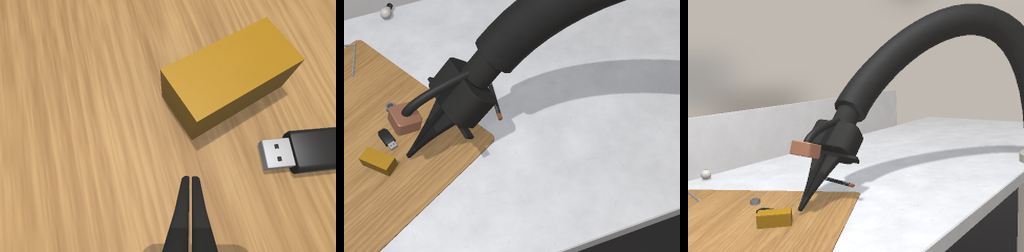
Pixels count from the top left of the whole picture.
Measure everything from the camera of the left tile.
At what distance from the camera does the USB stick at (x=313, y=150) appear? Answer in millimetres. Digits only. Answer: 88
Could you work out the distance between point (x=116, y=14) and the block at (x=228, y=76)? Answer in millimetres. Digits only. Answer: 72
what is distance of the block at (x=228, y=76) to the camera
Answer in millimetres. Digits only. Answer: 86
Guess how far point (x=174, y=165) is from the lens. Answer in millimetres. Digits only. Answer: 95
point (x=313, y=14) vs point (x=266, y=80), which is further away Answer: point (x=313, y=14)
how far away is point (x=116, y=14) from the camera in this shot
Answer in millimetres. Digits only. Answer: 124
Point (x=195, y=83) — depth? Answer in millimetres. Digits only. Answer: 85
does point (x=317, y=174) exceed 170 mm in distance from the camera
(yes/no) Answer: no
